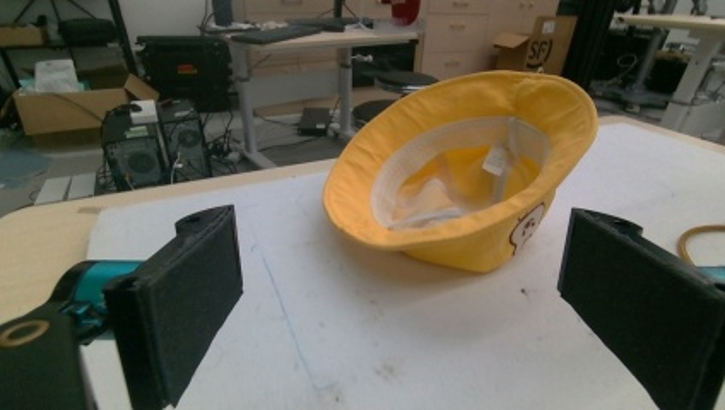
Any idea how far the yellow hat at (462, 171) is from pixel (484, 246)?
136 mm

Any idea how far pixel (647, 202) is from pixel (259, 31)?
1405 mm

Any idea how far pixel (655, 130) is from pixel (100, 36)?
2783 mm

Any idea how far pixel (327, 154) is from pixel (696, 103)?
1801 mm

Ranking the yellow hat at (462, 171) and pixel (484, 246) by distance from the camera, which comes out farther?
the yellow hat at (462, 171)

Estimate the depth separation of pixel (259, 31) relative to pixel (647, 202).
1013 mm

depth of pixel (100, 36)
2231 mm

